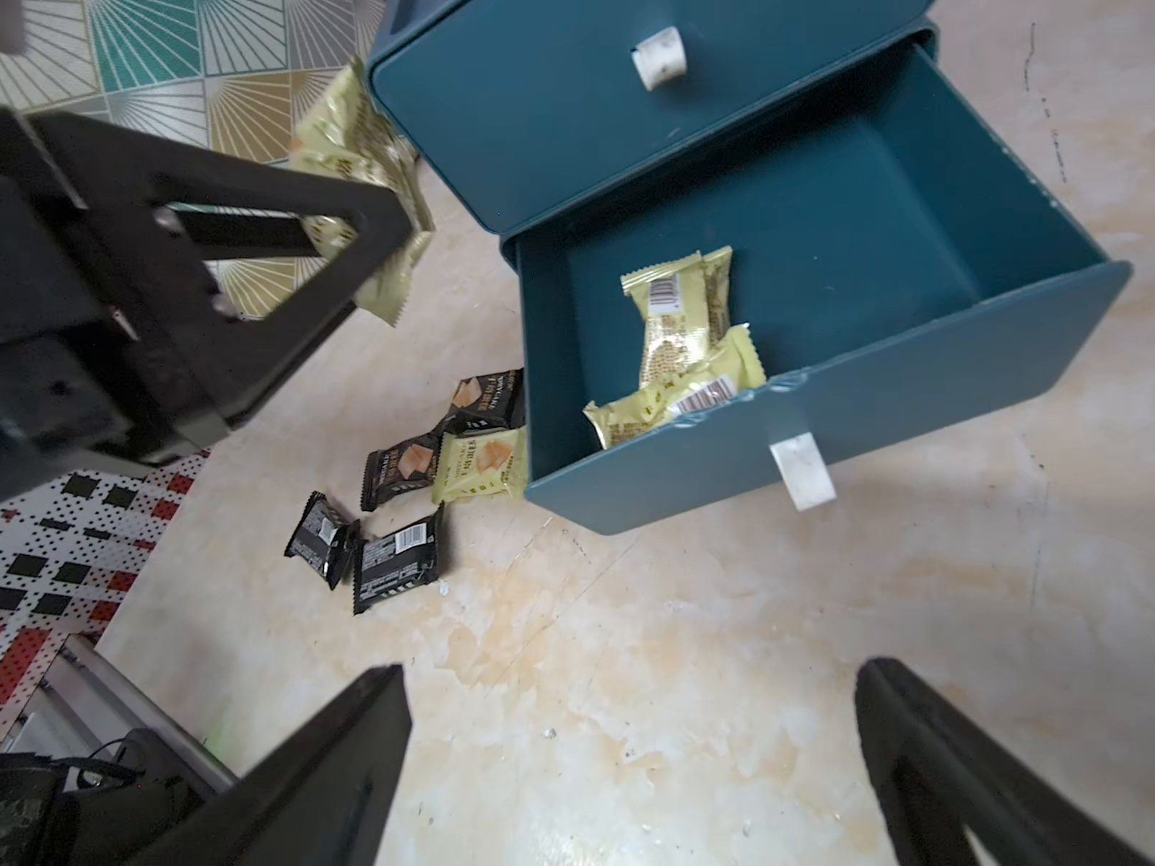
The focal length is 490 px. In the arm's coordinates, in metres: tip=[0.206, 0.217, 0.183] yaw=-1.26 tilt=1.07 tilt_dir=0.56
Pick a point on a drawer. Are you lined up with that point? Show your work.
Drawer: pixel (922, 283)
Spot straight below the gripper: (777, 731)
Offset right in the picture ≈ 0.100 m
Offset up in the picture ≈ 0.157 m
Picture right, in the arm's axes = (cos(yaw), sin(yaw)) = (cos(-1.26), sin(-1.26)) = (0.306, -0.952)
Picture up, in the arm's axes = (-sin(yaw), cos(yaw)) = (0.952, 0.306)
Move = offset right × picture right + offset up × picture up = 0.100 × (0.306, -0.952) + 0.157 × (0.952, 0.306) = (0.180, -0.047) m
Target = tip + move = (0.206, 0.217) + (0.180, -0.047) = (0.386, 0.170) m
Distance to move = √(0.180² + (-0.047)²) = 0.186 m
Lined up (within 0.02 m)? 0.186 ≥ 0.02, so no
